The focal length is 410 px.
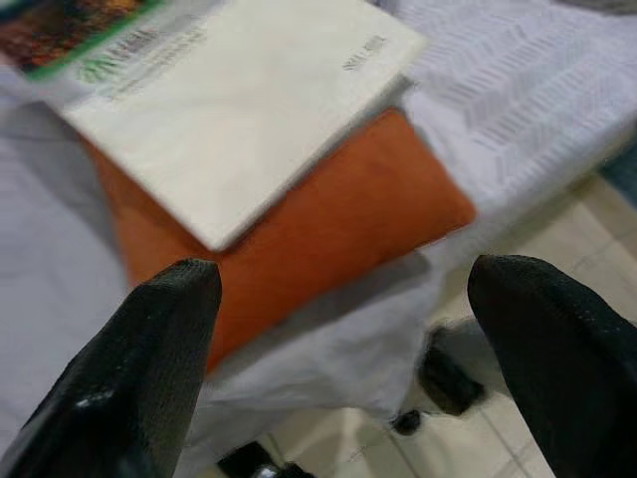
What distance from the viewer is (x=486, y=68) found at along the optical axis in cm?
50.7

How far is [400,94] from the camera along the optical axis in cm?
26.2

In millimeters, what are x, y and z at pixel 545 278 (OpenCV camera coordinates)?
(44, 8, 78)

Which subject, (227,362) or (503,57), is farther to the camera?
(503,57)

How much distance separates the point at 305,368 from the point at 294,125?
16.8cm

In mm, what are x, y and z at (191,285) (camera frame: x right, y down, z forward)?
(-26, 9, 81)

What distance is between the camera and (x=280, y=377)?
277 millimetres

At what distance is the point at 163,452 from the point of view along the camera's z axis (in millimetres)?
68

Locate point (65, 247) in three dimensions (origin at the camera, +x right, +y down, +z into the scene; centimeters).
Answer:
(-19.9, 0.7, 31.0)

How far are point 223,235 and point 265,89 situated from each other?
0.10m

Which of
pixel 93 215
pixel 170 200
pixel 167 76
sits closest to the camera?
pixel 170 200

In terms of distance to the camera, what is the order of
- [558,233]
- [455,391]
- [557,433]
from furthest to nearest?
[558,233], [455,391], [557,433]

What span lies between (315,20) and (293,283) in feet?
0.58

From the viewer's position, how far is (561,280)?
0.08 meters

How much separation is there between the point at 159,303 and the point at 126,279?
10.62 inches

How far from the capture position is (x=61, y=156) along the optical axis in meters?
0.34

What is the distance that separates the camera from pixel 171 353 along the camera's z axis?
0.225 feet

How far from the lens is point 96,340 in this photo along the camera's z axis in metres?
0.06

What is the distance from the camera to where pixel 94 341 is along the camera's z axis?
0.209 ft

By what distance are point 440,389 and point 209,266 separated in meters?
0.44

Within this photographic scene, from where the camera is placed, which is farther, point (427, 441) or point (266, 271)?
point (427, 441)

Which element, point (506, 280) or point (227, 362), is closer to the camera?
point (506, 280)

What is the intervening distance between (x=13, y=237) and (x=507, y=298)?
0.35 metres
